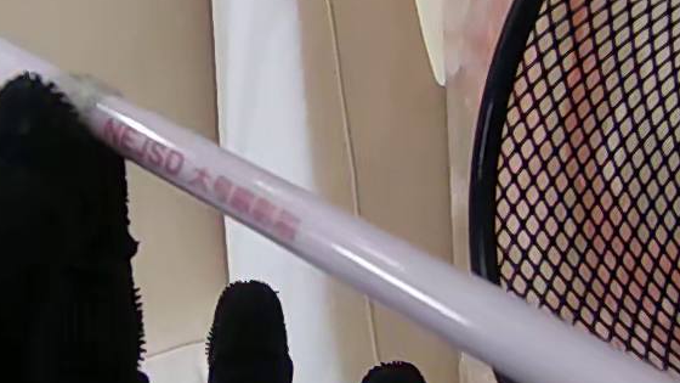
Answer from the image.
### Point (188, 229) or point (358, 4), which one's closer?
Point (188, 229).

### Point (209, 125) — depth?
Roughly 15.9 inches.

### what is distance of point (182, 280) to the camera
Roughly 14.3 inches.

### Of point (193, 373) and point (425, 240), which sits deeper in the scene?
Point (425, 240).

